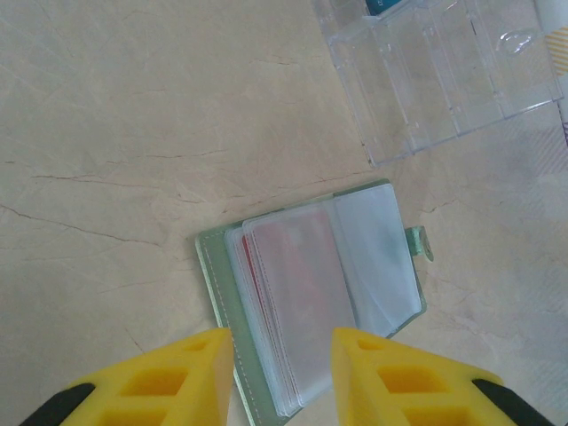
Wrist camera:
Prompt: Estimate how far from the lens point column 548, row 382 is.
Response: 37.2 centimeters

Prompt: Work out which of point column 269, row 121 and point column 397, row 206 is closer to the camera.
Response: point column 269, row 121

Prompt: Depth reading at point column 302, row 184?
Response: 21.8 centimeters

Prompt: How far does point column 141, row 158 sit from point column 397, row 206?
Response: 17.2 centimeters

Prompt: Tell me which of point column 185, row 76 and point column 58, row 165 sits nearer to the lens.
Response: point column 58, row 165

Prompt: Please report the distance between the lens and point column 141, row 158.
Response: 16.2 centimeters

